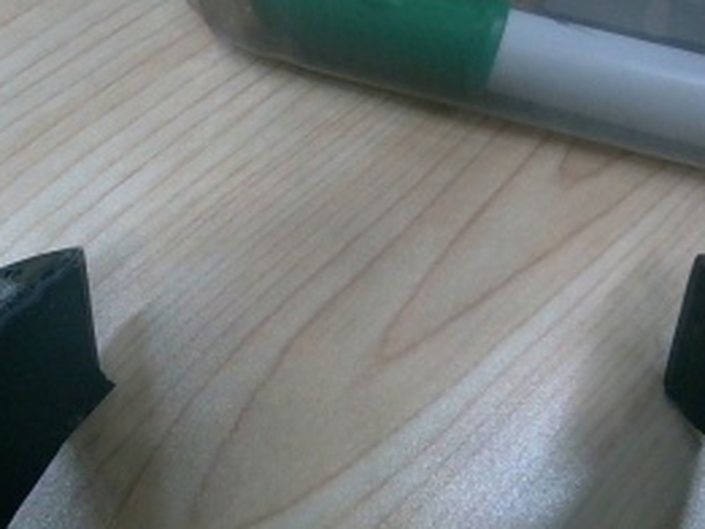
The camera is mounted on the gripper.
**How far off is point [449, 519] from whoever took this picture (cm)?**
9.2 centimetres

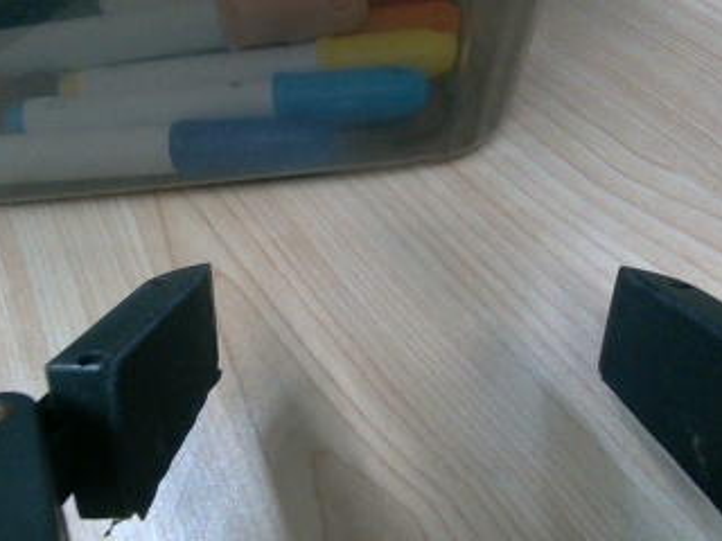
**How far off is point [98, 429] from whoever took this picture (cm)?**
6.3 centimetres

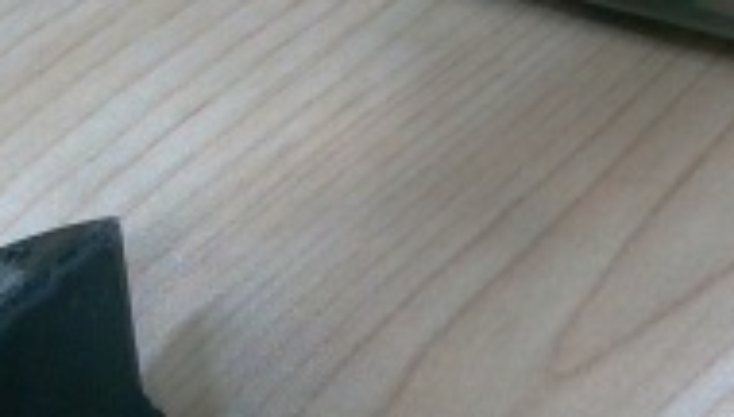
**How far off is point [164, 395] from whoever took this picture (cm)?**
10.2 centimetres

